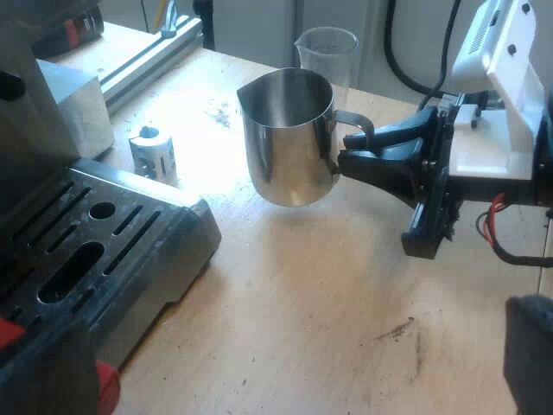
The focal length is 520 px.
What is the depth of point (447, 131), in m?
0.36
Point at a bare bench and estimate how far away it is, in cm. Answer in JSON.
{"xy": [328, 303], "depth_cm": 41.2}
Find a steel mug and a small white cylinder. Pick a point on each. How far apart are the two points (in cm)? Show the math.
Steel mug: at (290, 138), depth ≈ 38.7 cm
Small white cylinder: at (154, 154), depth ≈ 49.1 cm
Offset across the image ≈ 12.6 cm
Depth offset = 49.1 − 38.7 = 10.4 cm
Total distance = √(offset across the image² + depth offset²) = √(12.6² + 10.4²) = 16.3 cm
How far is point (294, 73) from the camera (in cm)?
41.6
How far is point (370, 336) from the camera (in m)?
0.39
